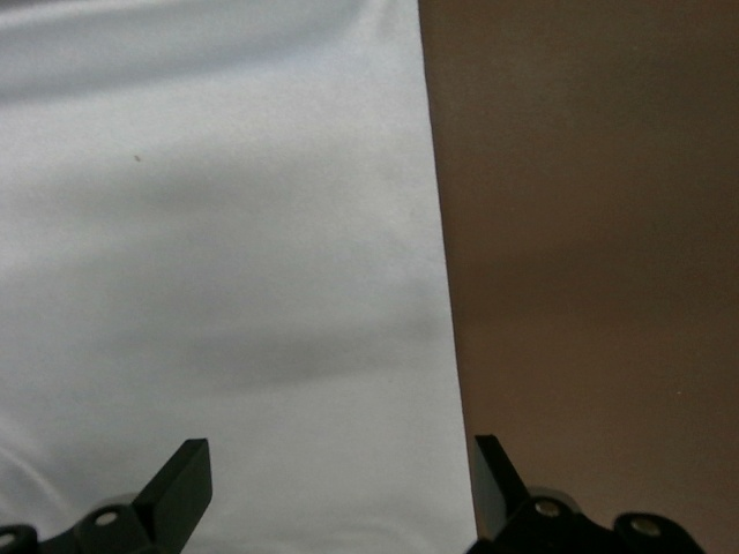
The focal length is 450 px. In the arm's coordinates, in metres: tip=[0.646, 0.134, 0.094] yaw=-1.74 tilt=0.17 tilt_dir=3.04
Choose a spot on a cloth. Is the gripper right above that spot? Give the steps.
Cloth: at (224, 276)
Spot straight below the gripper: (349, 333)
Error right in the picture ≈ -0.068 m
Error up in the picture ≈ 0.036 m
Picture right, in the arm's axes = (cos(yaw), sin(yaw)) = (cos(-1.74), sin(-1.74)) = (-0.168, -0.986)
Picture up, in the arm's axes = (-sin(yaw), cos(yaw)) = (0.986, -0.168)
Move = error right * picture right + error up * picture up = -0.068 * (-0.168, -0.986) + 0.036 * (0.986, -0.168) = (0.047, 0.061) m
New position = tip + move = (0.646, 0.134) + (0.047, 0.061) = (0.693, 0.195) m
Length of the move = sqrt(0.047^2 + 0.061^2) = 0.077 m
Lined up (within 0.02 m)? 0.077 >= 0.02, so no
